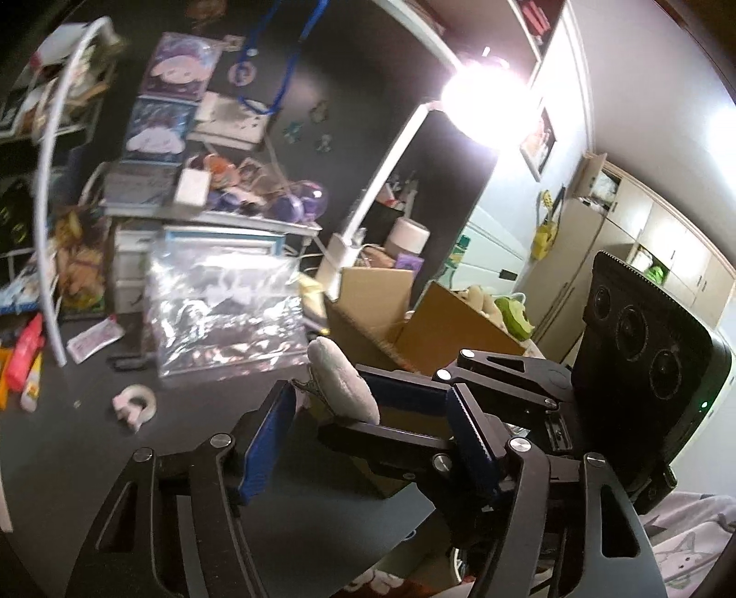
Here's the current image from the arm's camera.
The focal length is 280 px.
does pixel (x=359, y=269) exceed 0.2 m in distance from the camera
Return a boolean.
True
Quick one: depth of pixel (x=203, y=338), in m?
Depth: 0.295 m.
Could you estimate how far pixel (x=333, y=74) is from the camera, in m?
I'd say 0.423 m.
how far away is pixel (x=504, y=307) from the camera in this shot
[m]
Roughly 1.628 m.
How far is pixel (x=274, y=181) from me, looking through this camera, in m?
Approximately 0.433 m.
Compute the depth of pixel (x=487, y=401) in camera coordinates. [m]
0.127 m, roughly.
